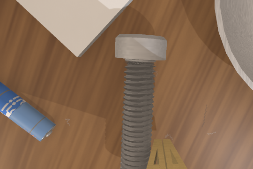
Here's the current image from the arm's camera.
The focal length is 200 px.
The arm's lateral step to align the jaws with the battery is 3.5 in to the left.
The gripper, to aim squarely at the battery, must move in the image up.
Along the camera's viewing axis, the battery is 5.2 in out.
